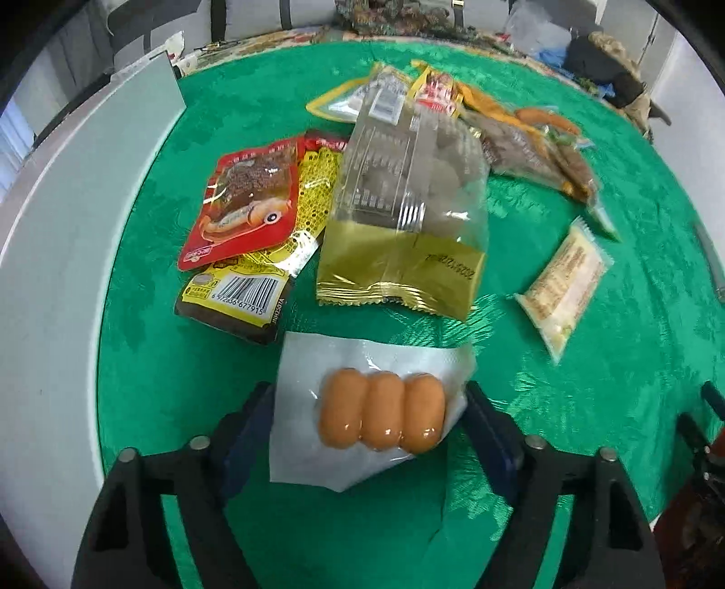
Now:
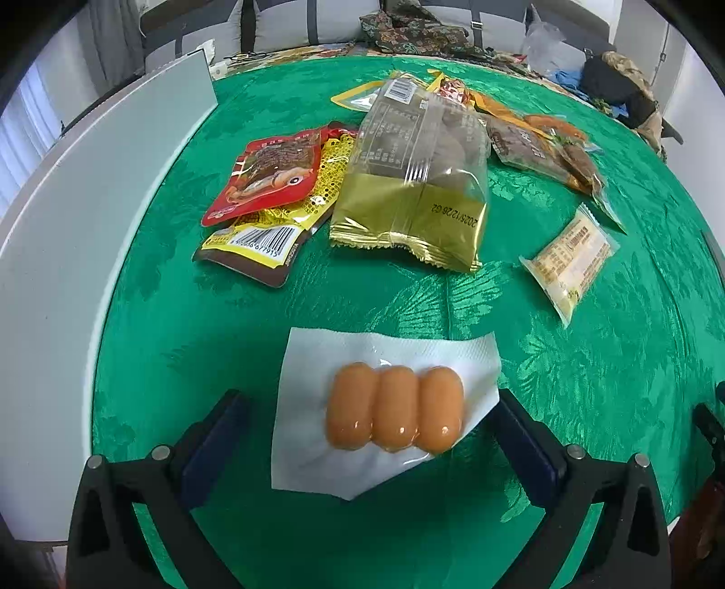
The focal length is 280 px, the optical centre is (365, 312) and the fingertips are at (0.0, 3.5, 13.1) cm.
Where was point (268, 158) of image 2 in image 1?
[241, 182]
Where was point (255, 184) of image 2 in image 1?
[230, 216]
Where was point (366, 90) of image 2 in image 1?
[345, 92]
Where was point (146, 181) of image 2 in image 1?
[116, 208]
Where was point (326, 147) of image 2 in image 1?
[304, 163]
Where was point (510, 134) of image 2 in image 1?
[503, 138]
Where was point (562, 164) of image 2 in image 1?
[556, 169]
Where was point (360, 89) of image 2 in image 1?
[339, 91]
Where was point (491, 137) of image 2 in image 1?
[484, 146]
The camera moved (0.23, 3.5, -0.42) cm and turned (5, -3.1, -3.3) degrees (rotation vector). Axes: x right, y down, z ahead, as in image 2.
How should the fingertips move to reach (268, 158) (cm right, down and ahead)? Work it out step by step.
In image 1: (241, 182)
Lens distortion: too large to triangulate
Estimated depth ≈ 17.4 cm
Right of the camera ≈ -7.1 cm
Down from the camera ≈ -11.3 cm
Offset = (right, down, depth) - fingertips = (-7.1, -11.3, 17.4) - (0.0, 3.5, 13.1) = (-7.1, -14.8, 4.3) cm
Would closing now pinch that exact spot? no
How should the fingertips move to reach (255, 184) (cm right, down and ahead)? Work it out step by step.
In image 1: (230, 216)
Lens distortion: too large to triangulate
Estimated depth ≈ 15.7 cm
Right of the camera ≈ -7.1 cm
Down from the camera ≈ -8.3 cm
Offset = (right, down, depth) - fingertips = (-7.1, -8.3, 15.7) - (0.0, 3.5, 13.1) = (-7.1, -11.8, 2.6) cm
Would closing now pinch that exact spot? no
